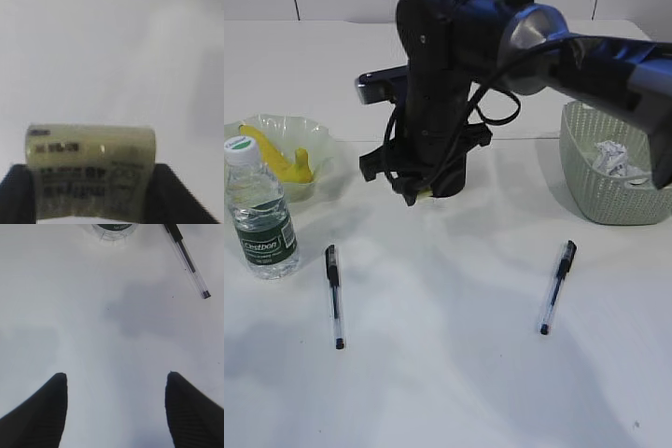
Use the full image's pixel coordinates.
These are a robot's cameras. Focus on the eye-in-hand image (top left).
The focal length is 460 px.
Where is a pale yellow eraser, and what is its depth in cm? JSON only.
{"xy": [89, 172], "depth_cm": 11.3}
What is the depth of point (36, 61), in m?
0.20
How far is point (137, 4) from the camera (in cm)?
20.3
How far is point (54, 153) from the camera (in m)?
0.11
